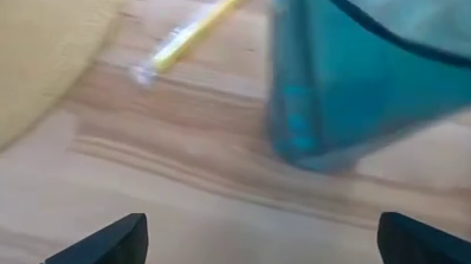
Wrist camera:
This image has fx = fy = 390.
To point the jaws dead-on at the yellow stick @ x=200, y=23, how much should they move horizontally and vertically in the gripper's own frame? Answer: The gripper should go 1.3 inches to the left and 2.1 inches up.
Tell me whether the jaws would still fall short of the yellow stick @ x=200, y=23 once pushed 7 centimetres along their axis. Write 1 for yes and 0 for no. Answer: 1
